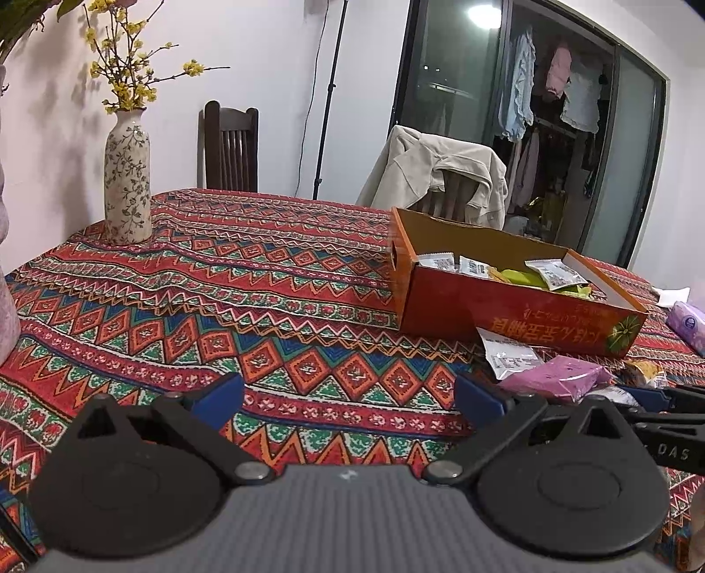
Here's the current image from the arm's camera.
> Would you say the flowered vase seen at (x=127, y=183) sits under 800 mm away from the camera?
Yes
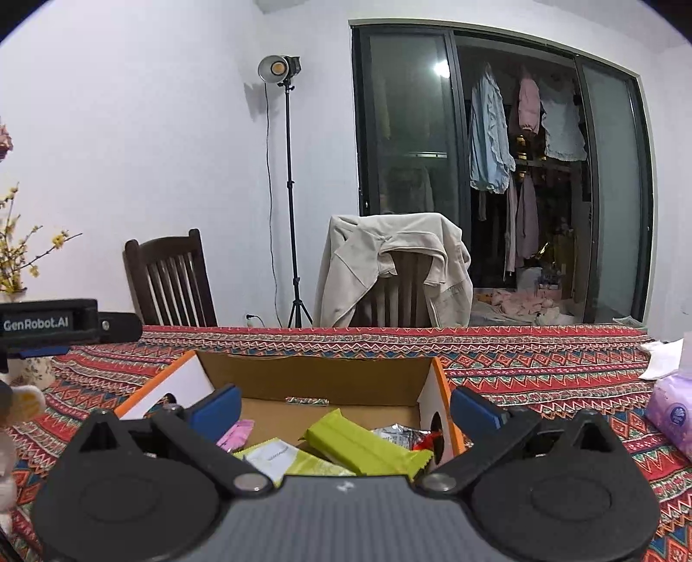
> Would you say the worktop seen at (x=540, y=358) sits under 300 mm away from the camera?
No
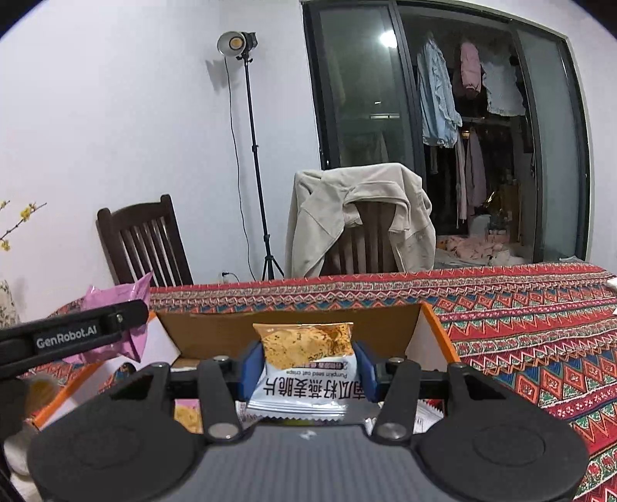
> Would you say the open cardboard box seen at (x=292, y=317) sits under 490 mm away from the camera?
Yes
